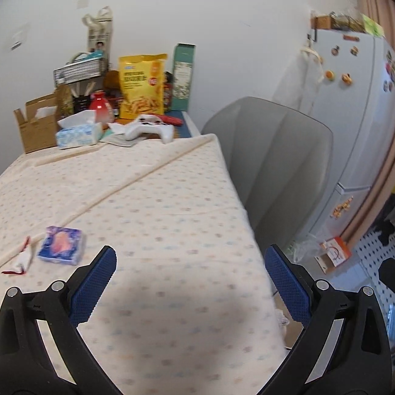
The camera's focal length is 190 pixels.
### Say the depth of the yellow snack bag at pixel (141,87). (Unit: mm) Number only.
640

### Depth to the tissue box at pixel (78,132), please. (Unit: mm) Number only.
445

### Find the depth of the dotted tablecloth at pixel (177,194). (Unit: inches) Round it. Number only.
14

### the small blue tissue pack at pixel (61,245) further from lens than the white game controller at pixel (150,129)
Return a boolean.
false

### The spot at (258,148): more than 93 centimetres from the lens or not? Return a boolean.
false

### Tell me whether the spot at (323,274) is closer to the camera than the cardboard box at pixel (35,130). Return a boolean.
false

